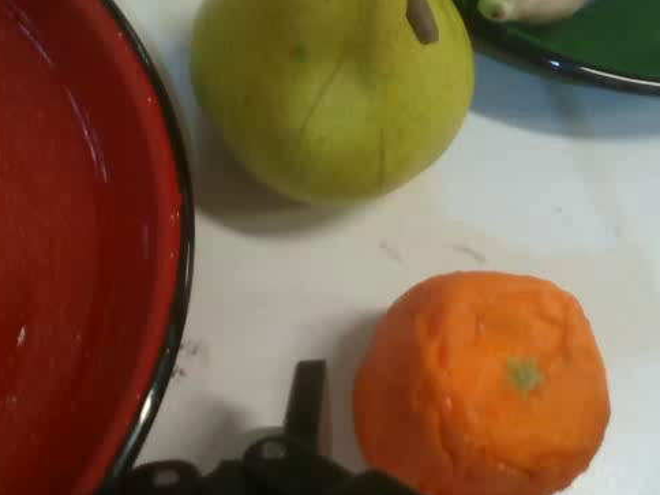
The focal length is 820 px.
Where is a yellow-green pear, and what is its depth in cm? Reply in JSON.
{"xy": [327, 60], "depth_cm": 19.4}
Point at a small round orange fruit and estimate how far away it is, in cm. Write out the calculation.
Pixel: (484, 389)
Edges: (352, 391), (607, 391)
Apparent span = 607 - 352 = 255 px
True span: about 6.3 cm
Distance = focal length * true span / apparent span = 820 * 6.3 / 255 = 20.3 cm
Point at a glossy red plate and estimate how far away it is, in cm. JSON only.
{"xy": [27, 251], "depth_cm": 22.2}
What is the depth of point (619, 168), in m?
0.277
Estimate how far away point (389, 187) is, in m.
0.224
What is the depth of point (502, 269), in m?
0.254
